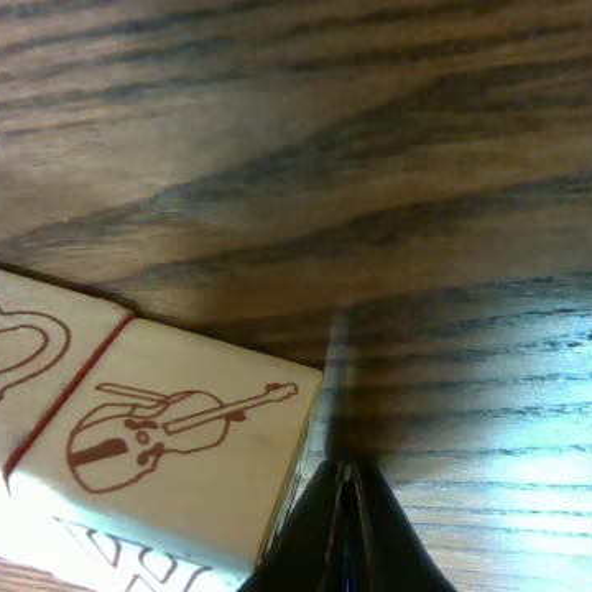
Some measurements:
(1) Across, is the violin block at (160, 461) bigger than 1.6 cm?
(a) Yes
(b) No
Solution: (a)
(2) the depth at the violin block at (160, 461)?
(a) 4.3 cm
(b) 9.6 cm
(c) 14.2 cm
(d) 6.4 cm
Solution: (d)
